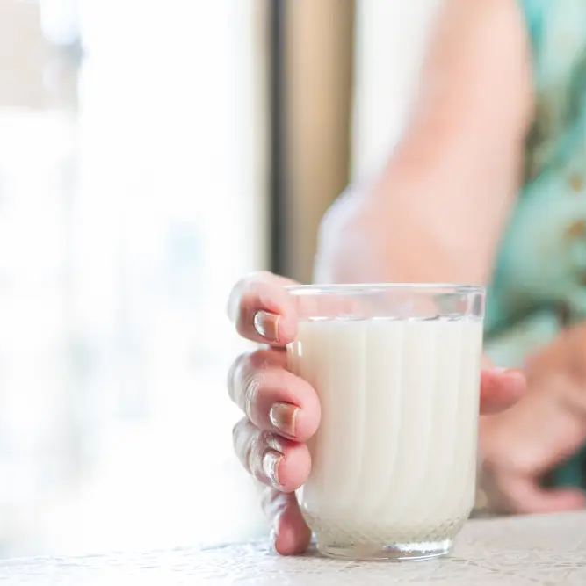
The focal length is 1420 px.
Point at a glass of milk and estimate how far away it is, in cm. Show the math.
Pixel: (390, 415)
Edge pixels: (390, 286), (390, 558)
Span in the image = 558 − 286 = 272 px
Real span ≈ 9.4 cm
Depth = focal length × real span / span in the image = 1420 × 9.4 / 272 = 49.1 cm
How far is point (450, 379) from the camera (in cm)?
49.7
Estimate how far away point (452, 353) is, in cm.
49.7
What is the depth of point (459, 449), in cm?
50.3
